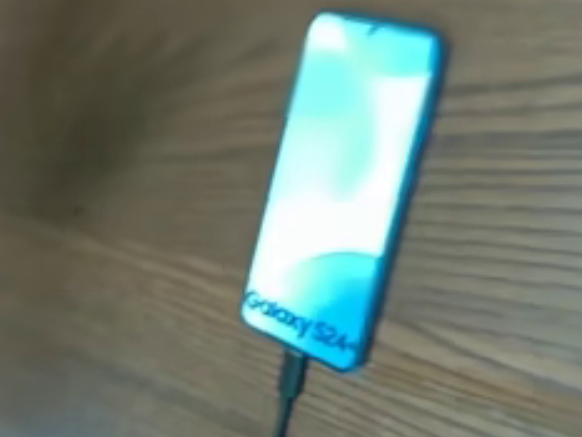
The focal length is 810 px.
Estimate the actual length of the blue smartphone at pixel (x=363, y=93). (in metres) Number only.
0.157

